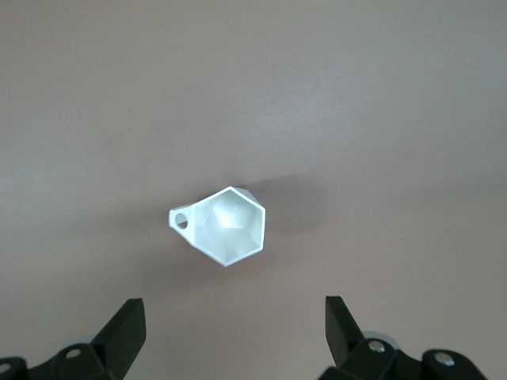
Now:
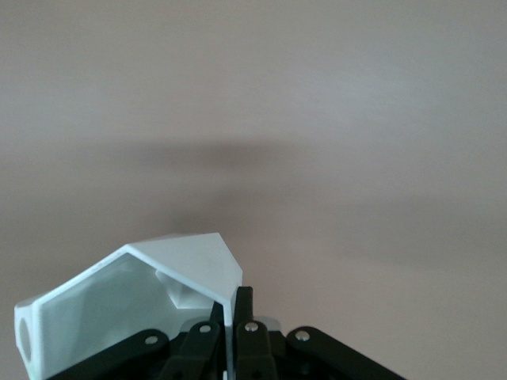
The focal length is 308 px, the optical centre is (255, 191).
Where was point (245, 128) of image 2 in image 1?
[119, 151]
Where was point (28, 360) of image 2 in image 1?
moved
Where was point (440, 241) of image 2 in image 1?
[298, 205]
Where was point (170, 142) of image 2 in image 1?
[59, 177]
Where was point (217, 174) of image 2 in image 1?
[105, 194]
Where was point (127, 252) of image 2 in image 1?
moved
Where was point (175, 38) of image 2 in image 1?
[43, 90]
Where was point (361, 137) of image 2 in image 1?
[212, 137]
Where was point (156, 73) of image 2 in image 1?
[34, 121]
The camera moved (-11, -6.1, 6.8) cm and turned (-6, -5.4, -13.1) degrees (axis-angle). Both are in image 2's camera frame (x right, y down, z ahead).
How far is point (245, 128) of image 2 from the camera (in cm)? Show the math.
In image 1: (119, 151)
Lens distortion: small
Without the rotation = (119, 151) rotated by (6, 5.4, 13.1) degrees = (165, 93)
Parallax in x = 165 - 245 = -80 px
Pixels from centre = 165 - 255 = -90 px
Depth = (focal length * move right - pixels from centre * move ahead) / parallax = (308 * (-11) - (-90) * 6.8) / (-80) = (-3388 - (-612)) / (-80) = -2776 / (-80) = 34.7 cm
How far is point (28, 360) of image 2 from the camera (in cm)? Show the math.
In image 1: it moved, so can't triangulate
Estimated depth ≈ 13.6 cm
